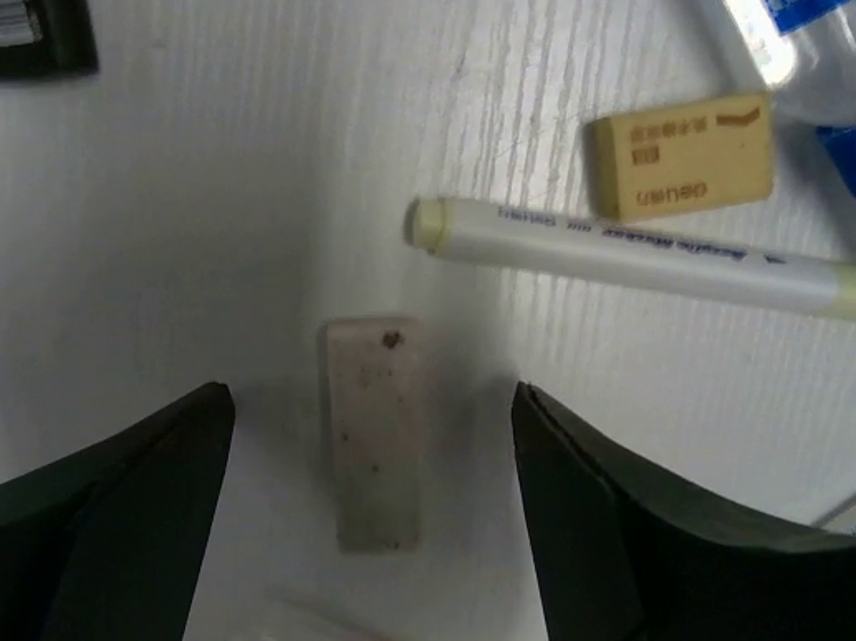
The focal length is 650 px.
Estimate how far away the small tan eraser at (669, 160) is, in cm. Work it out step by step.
True span ≈ 3.5 cm
Edges: (598, 172), (773, 144)
Span in the image = √((773 - 598)² + (172 - 144)²) = 177 px
Distance = focal length × true span / span in the image = 650 × 3.5 / 177 = 12.9 cm
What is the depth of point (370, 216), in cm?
14.2
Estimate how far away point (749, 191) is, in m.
0.133
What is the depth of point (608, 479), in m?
0.091
